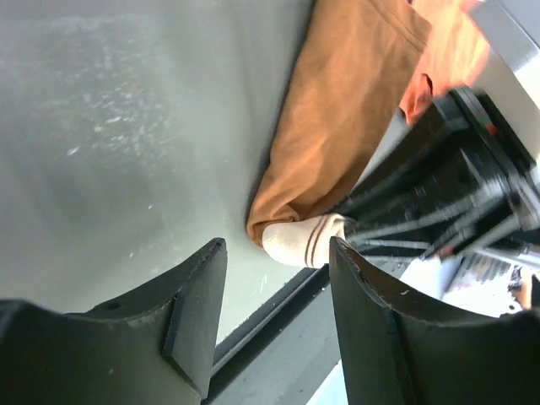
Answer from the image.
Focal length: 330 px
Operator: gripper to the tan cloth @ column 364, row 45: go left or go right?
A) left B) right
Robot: B) right
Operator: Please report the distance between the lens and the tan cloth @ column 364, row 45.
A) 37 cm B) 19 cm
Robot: B) 19 cm
